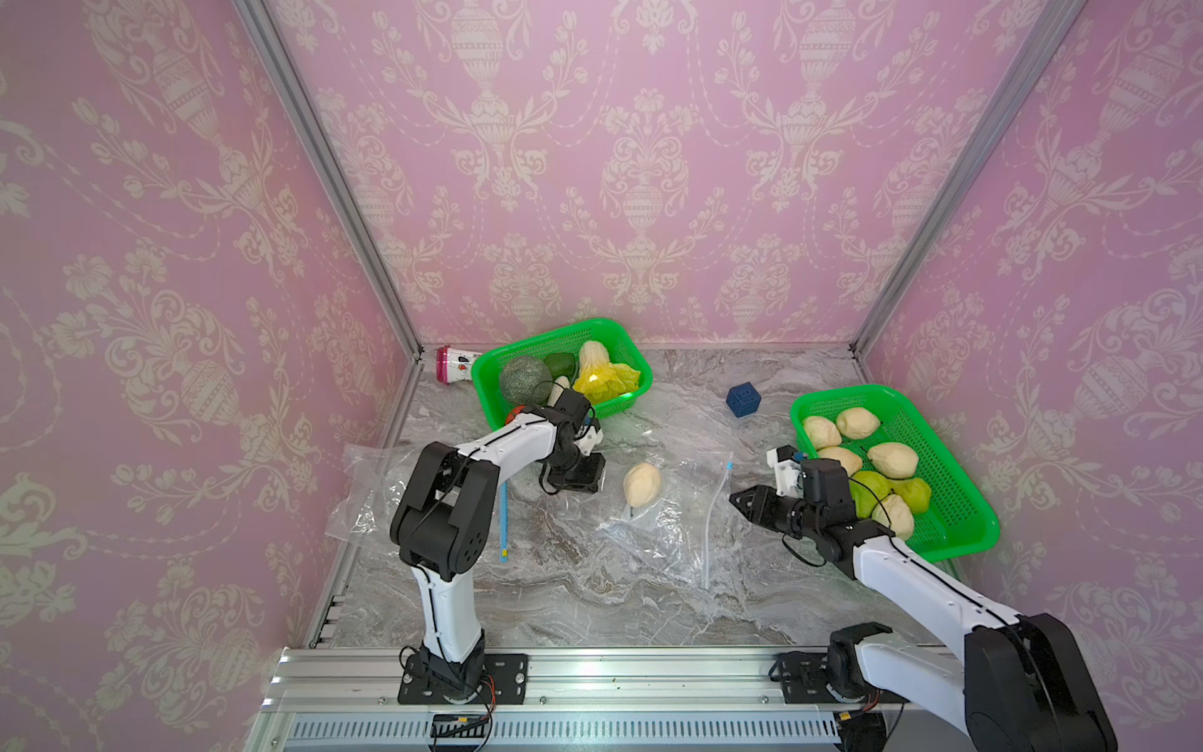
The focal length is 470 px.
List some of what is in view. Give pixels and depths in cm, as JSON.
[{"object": "cream pear from bag", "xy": [891, 459], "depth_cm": 94.3}, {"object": "cream pear outside bag", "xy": [823, 434], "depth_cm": 98.5}, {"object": "blue cube", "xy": [742, 398], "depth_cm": 105.6}, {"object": "green basket with produce", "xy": [596, 360], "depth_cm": 108.4}, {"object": "green avocado", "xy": [560, 363], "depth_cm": 111.4}, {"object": "dark green melon", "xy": [525, 380], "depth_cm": 101.5}]
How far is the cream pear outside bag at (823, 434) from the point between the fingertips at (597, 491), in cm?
49.2
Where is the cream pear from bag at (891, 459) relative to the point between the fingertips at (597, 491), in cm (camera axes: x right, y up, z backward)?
59.5, 6.4, -0.5
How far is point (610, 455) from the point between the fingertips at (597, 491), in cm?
10.7
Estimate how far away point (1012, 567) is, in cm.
79.8
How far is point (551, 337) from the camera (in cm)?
113.9
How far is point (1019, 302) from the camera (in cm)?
78.8
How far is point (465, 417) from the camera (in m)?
1.091
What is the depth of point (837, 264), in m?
1.067
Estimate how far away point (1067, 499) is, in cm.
70.4
